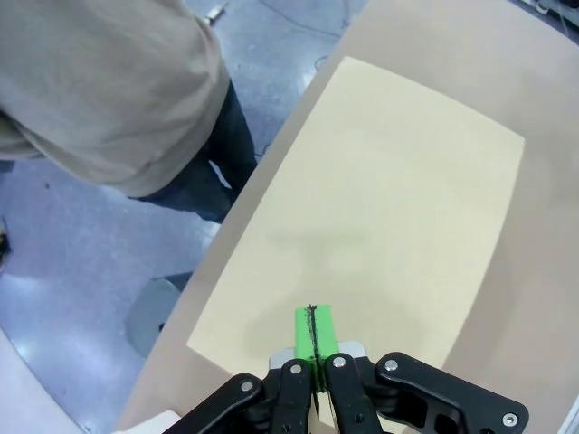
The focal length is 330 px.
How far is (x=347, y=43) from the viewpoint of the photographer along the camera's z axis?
456 mm

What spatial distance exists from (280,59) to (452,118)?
140.7 centimetres

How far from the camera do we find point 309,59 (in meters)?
1.468

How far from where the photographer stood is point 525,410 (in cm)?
6.3

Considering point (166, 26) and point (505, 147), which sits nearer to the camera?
point (505, 147)

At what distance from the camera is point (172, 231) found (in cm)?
147.7

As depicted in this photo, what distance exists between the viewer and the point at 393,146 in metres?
0.290

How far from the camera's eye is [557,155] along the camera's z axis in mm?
376

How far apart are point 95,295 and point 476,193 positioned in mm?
1758

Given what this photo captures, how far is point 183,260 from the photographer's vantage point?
1.445 meters

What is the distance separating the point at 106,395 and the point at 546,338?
73.06 inches

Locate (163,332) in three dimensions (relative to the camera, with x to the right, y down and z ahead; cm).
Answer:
(-17.3, 15.0, 41.0)

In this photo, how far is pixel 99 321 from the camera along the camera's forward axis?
1465 millimetres

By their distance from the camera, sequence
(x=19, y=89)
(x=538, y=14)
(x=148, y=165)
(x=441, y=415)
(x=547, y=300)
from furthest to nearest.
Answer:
(x=538, y=14) → (x=148, y=165) → (x=547, y=300) → (x=19, y=89) → (x=441, y=415)

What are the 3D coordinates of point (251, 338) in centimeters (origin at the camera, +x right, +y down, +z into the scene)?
(-3.3, 10.1, 27.3)

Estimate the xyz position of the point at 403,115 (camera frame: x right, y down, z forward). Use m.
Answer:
(0.110, -0.103, 0.294)

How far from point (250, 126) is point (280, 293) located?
1.274m

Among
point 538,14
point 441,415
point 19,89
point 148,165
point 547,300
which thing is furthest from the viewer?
point 538,14

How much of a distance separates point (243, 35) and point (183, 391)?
5.536 feet

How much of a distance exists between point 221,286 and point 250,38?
5.331 ft

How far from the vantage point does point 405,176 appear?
0.283 meters

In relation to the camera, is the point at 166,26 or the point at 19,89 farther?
the point at 166,26

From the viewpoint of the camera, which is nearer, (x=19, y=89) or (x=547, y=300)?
(x=19, y=89)
